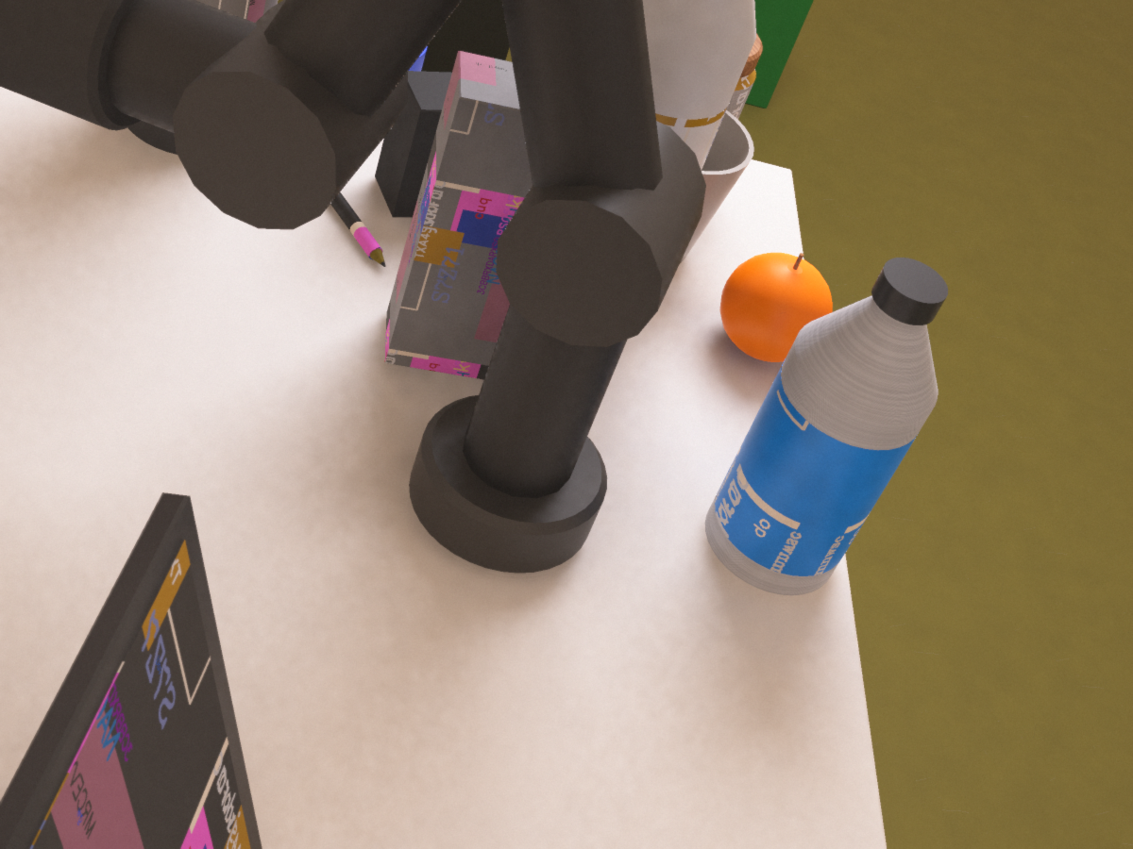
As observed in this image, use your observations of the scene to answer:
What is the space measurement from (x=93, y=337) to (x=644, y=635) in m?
0.30

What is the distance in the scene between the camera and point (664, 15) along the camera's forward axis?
75.7 centimetres

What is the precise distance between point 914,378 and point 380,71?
27.0cm

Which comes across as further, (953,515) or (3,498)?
(953,515)

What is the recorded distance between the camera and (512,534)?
72.8cm

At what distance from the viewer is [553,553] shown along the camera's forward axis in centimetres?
74.6

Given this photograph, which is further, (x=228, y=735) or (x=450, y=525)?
(x=450, y=525)

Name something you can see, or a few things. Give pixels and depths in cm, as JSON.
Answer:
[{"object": "bottle", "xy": [830, 435], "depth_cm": 72.0}]

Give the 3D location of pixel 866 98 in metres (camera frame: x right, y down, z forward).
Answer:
(0.563, -0.613, 3.035)

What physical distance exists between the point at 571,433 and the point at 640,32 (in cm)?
18.9

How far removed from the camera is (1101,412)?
2529mm

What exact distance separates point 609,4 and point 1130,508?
1.99m

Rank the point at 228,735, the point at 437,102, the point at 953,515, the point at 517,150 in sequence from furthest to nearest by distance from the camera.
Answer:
the point at 953,515 > the point at 437,102 > the point at 517,150 > the point at 228,735

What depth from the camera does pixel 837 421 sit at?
71.4 centimetres

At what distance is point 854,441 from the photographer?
71.9cm

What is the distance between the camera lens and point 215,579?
2.300 ft

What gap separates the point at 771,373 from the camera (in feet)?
3.00

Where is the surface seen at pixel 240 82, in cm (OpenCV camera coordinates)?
(-12.2, -12.7, 60.2)
